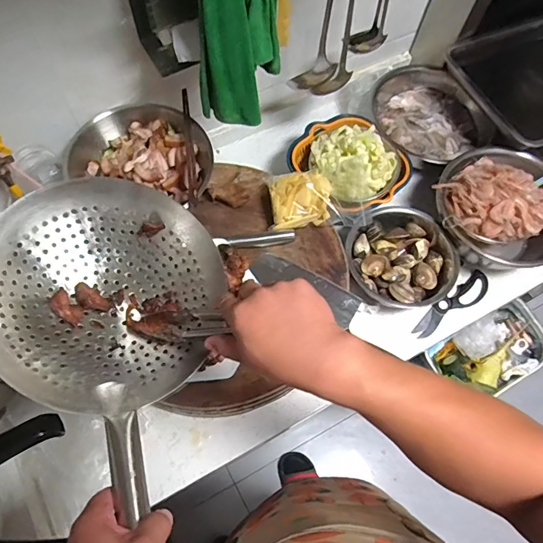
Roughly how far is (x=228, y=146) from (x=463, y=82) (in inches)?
19.89

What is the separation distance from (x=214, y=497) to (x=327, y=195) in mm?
1136

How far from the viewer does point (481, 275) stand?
830 millimetres

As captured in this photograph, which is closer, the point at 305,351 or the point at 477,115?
the point at 305,351

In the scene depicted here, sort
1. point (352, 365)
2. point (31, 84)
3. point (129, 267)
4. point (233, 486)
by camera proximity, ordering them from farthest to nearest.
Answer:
point (233, 486) > point (31, 84) > point (129, 267) > point (352, 365)

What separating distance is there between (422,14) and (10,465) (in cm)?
113.6

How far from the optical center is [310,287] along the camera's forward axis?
401 millimetres

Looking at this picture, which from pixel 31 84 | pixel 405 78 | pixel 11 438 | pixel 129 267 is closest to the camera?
pixel 11 438

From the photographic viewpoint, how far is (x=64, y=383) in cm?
46.4

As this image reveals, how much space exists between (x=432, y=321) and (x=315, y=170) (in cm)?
34.9

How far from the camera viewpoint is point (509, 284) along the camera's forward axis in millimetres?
836

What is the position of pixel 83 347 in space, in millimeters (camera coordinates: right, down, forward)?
(-235, 96, 517)

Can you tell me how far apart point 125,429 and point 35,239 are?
0.258 metres

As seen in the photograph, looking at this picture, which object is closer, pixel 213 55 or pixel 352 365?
pixel 352 365

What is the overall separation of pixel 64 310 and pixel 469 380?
0.764m

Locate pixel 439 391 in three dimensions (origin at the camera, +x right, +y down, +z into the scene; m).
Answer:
(0.145, 0.105, 0.365)

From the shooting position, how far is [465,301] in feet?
2.636

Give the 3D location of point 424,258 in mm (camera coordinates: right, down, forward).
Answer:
(284, -22, 800)

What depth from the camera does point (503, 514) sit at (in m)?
0.374

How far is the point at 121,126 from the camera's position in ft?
2.564

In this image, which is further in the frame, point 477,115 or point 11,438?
point 477,115

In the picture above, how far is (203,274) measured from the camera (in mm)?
549

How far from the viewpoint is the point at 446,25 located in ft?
2.936
